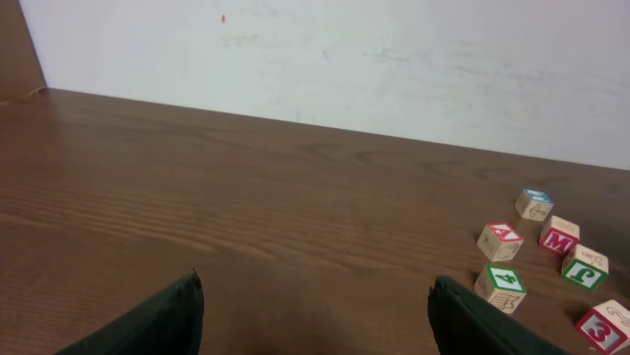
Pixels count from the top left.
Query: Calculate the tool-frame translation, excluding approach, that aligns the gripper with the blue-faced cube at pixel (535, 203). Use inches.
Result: The alignment correction needed for the blue-faced cube at pixel (535, 203) in the end effector's frame is 11 inches right and 6 inches down.
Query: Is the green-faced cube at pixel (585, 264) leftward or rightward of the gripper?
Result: Right, that's it.
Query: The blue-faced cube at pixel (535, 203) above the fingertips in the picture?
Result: Yes.
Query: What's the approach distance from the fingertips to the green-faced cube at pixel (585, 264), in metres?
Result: About 0.19 metres, forward only.
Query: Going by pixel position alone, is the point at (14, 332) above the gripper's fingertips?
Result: No.
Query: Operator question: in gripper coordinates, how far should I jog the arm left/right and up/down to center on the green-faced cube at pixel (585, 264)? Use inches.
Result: The gripper should go 11 inches right and 6 inches down.
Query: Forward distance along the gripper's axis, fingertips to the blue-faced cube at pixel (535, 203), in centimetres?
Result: 29 centimetres along the approach axis.
